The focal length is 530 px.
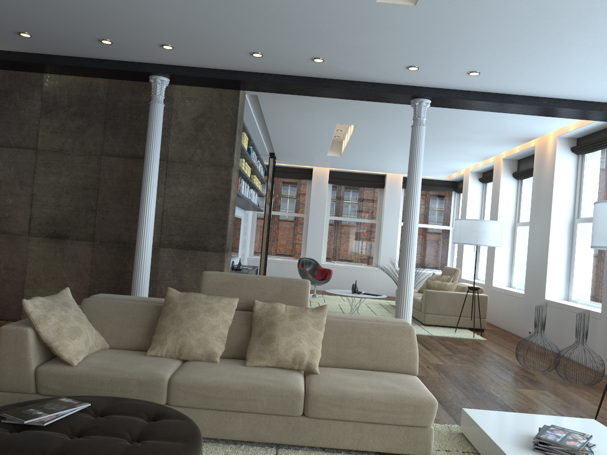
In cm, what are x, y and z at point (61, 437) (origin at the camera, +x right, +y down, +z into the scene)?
(-98, 85, 212)

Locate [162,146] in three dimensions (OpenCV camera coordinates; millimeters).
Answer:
(-1639, -949, 6120)

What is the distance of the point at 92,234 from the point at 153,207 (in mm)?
866

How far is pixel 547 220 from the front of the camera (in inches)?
299

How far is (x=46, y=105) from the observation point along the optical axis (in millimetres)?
6121

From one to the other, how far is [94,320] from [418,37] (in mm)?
3362

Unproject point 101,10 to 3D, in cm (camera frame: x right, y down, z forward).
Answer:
(-169, -182, 439)

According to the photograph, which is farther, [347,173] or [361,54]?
[347,173]

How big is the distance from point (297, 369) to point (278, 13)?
273cm

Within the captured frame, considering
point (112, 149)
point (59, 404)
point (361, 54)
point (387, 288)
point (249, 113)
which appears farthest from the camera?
point (387, 288)

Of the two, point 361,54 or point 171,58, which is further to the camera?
point 171,58

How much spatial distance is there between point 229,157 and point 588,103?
4.02 m

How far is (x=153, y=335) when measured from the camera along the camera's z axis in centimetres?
356

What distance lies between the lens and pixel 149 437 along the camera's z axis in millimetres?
2202

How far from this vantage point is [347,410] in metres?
3.01

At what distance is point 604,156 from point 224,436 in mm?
6278

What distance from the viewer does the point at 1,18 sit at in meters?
4.76

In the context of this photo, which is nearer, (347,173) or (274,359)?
(274,359)

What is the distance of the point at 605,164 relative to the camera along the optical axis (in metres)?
6.89

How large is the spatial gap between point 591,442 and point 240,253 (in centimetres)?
870

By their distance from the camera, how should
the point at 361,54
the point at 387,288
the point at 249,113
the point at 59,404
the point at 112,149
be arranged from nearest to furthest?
the point at 59,404
the point at 361,54
the point at 112,149
the point at 249,113
the point at 387,288

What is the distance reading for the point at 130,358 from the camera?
3318 mm

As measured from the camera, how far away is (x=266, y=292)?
374 cm
